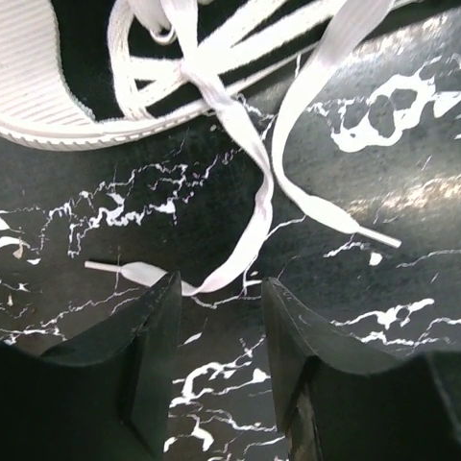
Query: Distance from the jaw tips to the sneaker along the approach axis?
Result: Roughly 32 mm ahead of the tips.
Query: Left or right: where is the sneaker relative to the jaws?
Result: Pretty sure it's left.
